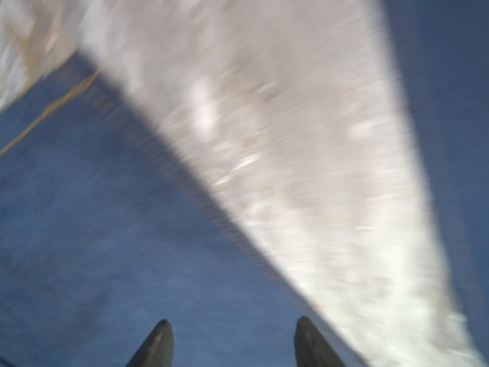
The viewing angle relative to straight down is 19 deg.
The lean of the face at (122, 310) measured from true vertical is 90 deg.
